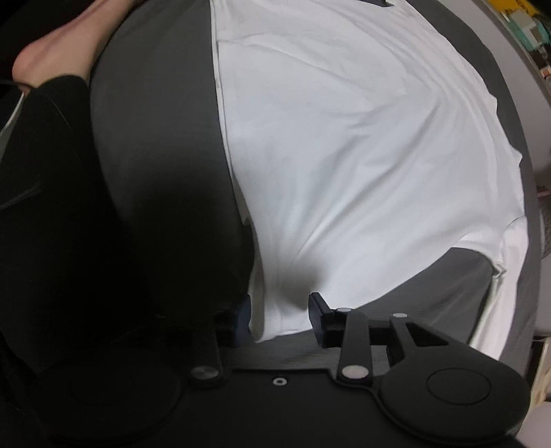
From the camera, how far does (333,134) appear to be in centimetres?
23.9

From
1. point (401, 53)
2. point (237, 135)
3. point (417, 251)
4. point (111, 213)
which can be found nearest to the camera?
point (111, 213)

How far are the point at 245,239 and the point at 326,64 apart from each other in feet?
0.767

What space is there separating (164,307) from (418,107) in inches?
15.28

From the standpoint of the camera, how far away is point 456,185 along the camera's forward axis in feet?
0.950

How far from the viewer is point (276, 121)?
22.5cm

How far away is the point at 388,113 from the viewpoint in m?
0.268

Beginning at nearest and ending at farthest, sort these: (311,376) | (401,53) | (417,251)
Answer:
(311,376)
(417,251)
(401,53)

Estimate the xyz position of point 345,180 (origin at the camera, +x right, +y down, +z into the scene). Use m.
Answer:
(0.062, -0.058, 0.235)

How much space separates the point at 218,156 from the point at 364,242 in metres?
0.154

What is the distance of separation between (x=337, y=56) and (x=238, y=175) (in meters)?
0.219

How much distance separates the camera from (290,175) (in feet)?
0.722

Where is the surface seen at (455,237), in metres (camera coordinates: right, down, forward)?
(0.228, -0.005, 0.278)

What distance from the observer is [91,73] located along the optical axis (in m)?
0.178

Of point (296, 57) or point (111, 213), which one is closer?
point (111, 213)

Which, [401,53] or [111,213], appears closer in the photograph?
[111,213]

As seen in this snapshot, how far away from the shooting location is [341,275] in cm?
22.4

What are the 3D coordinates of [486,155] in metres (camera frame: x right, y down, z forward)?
(0.374, -0.156, 0.336)

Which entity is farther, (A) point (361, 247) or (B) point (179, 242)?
(A) point (361, 247)

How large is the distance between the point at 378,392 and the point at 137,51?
34.5cm

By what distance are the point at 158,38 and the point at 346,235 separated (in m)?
0.310

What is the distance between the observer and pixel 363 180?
0.790 feet

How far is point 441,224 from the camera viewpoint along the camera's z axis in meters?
0.271
